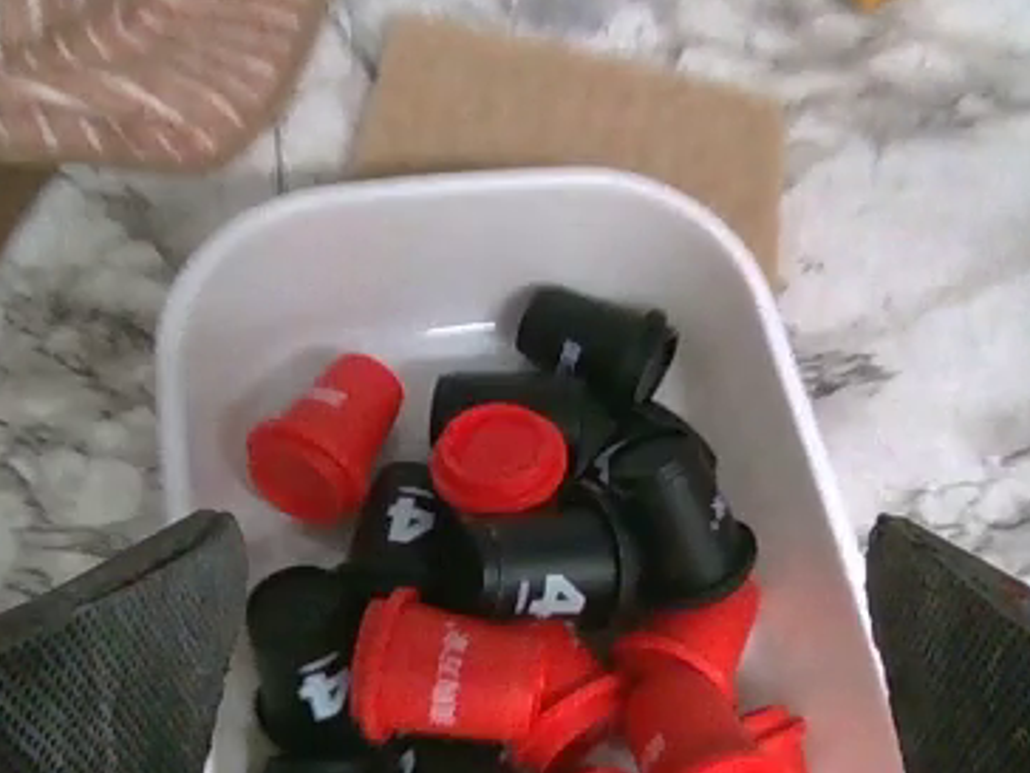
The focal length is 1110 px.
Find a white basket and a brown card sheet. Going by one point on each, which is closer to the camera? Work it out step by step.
White basket: at (414, 270), depth ≈ 33.0 cm
Brown card sheet: at (465, 100), depth ≈ 39.0 cm
Compare the depths: 33.0 < 39.0
Answer: white basket
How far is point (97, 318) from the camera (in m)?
0.343
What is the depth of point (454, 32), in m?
0.404
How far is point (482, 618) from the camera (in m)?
0.270
